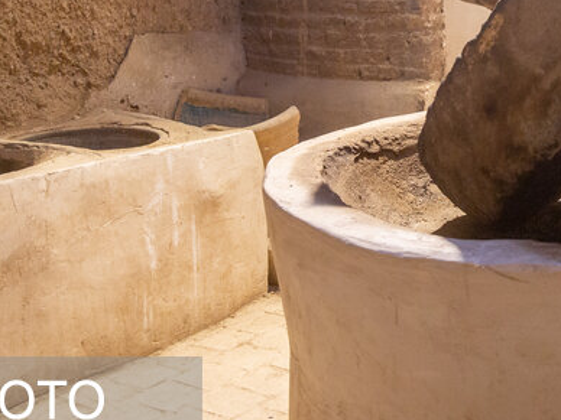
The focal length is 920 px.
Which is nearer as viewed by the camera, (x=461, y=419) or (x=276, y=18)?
(x=461, y=419)

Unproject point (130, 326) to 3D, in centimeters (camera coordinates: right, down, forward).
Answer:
(-63, 50, 417)

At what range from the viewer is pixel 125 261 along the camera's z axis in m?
4.09

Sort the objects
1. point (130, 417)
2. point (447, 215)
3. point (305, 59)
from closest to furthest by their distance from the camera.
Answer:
point (447, 215)
point (130, 417)
point (305, 59)

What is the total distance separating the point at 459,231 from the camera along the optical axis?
2572 millimetres

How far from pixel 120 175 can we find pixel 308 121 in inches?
75.6

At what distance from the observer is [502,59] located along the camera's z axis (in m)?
1.96

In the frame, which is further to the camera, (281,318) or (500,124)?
(281,318)

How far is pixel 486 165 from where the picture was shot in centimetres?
208

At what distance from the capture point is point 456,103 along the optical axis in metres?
2.09

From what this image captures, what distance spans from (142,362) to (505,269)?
259 cm

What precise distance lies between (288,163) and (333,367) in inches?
25.9

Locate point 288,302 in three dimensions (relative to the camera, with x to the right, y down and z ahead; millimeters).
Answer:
(26, 242, 2485)

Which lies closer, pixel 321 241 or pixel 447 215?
pixel 321 241

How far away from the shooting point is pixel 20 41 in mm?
4793

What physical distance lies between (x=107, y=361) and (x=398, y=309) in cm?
232

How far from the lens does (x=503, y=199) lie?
213 cm

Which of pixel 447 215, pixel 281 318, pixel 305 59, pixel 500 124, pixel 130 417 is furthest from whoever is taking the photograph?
pixel 305 59

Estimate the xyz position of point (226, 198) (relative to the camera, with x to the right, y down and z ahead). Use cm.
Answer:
(-25, -6, 445)

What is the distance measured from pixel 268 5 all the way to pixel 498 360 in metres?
4.20

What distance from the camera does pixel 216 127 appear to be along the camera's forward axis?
4.78m

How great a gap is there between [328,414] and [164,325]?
1966mm

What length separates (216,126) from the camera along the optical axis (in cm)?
491
